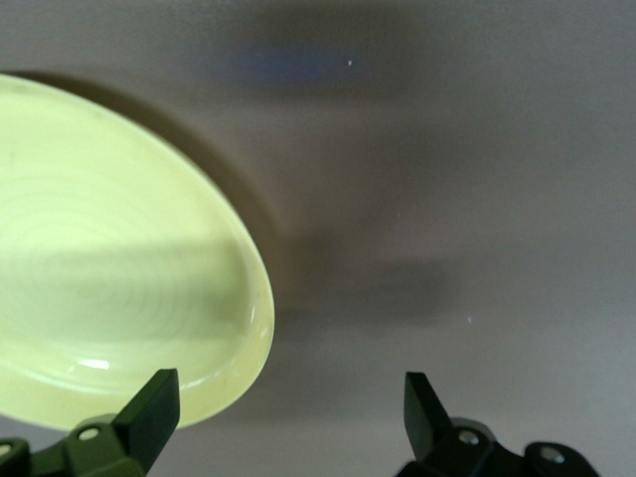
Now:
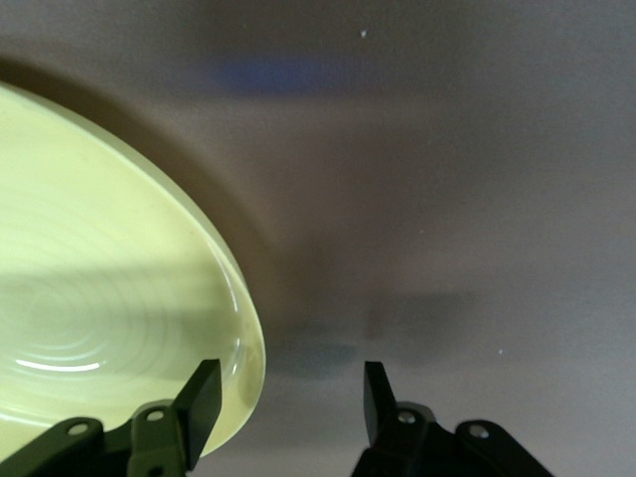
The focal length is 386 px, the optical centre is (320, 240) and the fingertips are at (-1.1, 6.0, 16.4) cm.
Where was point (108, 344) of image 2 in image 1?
[142, 314]
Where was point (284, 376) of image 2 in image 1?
[290, 342]
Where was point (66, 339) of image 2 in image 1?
[106, 308]
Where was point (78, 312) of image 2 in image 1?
[119, 285]
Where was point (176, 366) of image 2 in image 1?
[197, 333]
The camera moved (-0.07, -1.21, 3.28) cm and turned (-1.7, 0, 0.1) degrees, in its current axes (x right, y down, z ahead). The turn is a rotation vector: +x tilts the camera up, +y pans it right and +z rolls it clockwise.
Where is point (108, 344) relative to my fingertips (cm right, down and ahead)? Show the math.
Match in image 1: (142, 314)
Lens distortion: small
Without the rotation = (142, 314) rotated by (1.7, 0, -0.1) degrees = (143, 302)
Disparity in y = 302 - 344 = -42 px
Pixels from centre = 302 - 240 = 62 px
Depth = (focal length * move down - pixels from centre * move ahead) / disparity = (386 * (-1.21) - 62 * 3.28) / (-42) = (-467.06 - 203.36) / (-42) = -670.42 / (-42) = 16.0 cm
Right of the camera = (x - centre x) * depth / focal length = (108 - 320) * 16.0 / 386 = -8.8 cm
Down from the camera = (y - centre y) * depth / focal length = (344 - 240) * 16.0 / 386 = 4.3 cm
Offset = (right, down, depth) - fingertips = (-8.8, 4.3, 16.0) - (-1.1, 6.0, 16.4) = (-7.7, -1.7, -0.4) cm
Between the fingers? no
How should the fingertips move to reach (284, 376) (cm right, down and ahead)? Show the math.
Match in image 1: (290, 342)
Lens distortion: small
Without the rotation = (290, 342) rotated by (1.7, 0, -0.1) degrees = (290, 330)
Disparity in y = 330 - 376 = -46 px
Pixels from centre = 330 - 240 = 90 px
Depth = (focal length * move down - pixels from centre * move ahead) / disparity = (386 * (-1.21) - 90 * 3.28) / (-46) = (-467.06 - 295.2) / (-46) = -762.26 / (-46) = 16.6 cm
Right of the camera = (x - centre x) * depth / focal length = (284 - 320) * 16.6 / 386 = -1.5 cm
Down from the camera = (y - centre y) * depth / focal length = (376 - 240) * 16.6 / 386 = 5.8 cm
Offset = (right, down, depth) - fingertips = (-1.5, 5.8, 16.6) - (-1.1, 6.0, 16.4) = (-0.4, -0.2, 0.2) cm
Between the fingers? yes
